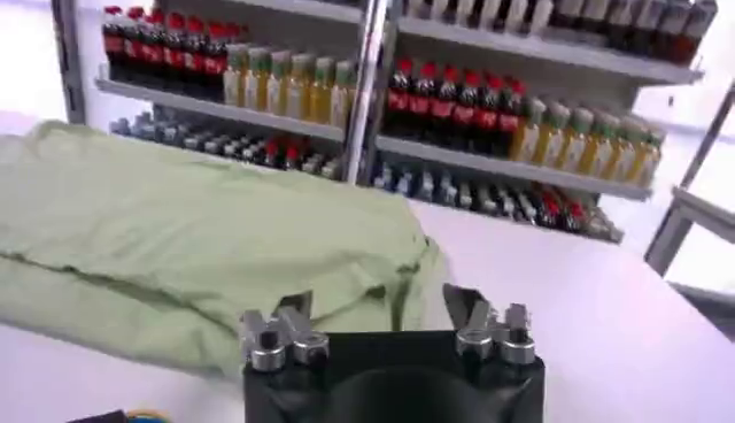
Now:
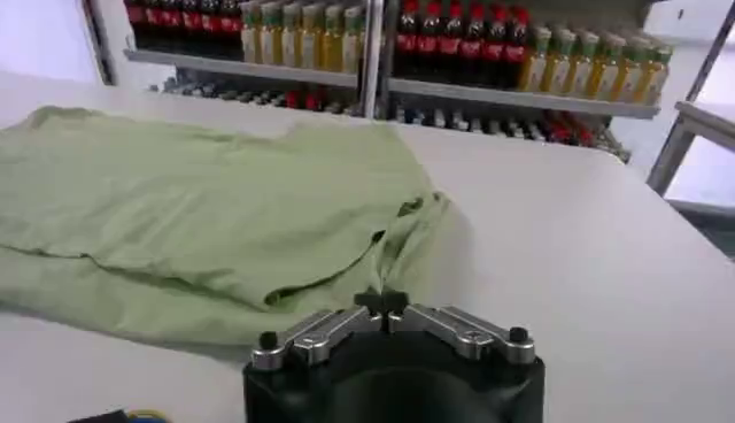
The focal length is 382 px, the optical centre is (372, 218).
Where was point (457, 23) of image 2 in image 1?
[451, 87]
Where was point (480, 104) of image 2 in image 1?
[469, 169]
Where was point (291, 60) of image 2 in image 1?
[275, 107]
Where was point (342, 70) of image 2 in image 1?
[329, 123]
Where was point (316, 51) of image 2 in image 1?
[303, 100]
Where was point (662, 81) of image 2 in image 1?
[655, 164]
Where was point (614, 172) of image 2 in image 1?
[643, 278]
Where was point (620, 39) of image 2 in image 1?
[614, 119]
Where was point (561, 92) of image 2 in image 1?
[553, 166]
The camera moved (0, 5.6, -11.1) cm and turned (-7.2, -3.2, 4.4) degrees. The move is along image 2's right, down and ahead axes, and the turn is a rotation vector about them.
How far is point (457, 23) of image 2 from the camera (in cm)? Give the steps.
In image 1: (451, 87)
Lens distortion: small
Without the rotation = (451, 87) rotated by (7.2, 3.2, -4.4) degrees = (466, 21)
Disparity in x = 466 − 457 = 9 px, too small to triangulate
Estimated depth ≈ 122.2 cm
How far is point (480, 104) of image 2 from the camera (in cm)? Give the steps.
In image 1: (469, 169)
Lens distortion: small
Without the rotation = (469, 169) rotated by (7.2, 3.2, -4.4) degrees = (489, 109)
Disparity in x = 489 − 480 = 9 px, too small to triangulate
Estimated depth ≈ 151.7 cm
